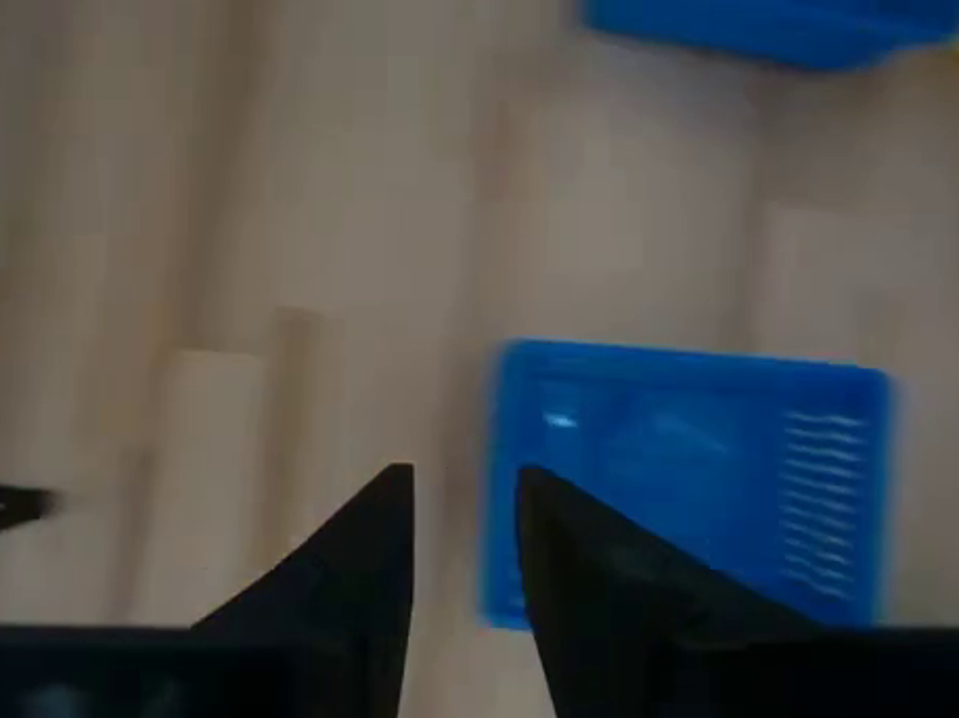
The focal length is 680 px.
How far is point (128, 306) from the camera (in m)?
0.323
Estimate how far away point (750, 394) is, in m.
0.314
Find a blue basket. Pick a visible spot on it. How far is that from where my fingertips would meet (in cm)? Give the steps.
Where the fingertips would meet: pixel (475, 502), depth ≈ 11.0 cm
Blue basket: pixel (727, 446), depth ≈ 32.2 cm
Ahead = object depth − fingertip depth = 32.2 − 11.0 = 21.2 cm
Right of the fingertips ≈ 14.0 cm
Down from the fingertips ≈ 1.1 cm
Total distance = √(ahead² + right² + down²) = √(21.2² + 14.0² + 1.1²) = 25.4 cm
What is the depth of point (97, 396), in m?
0.323
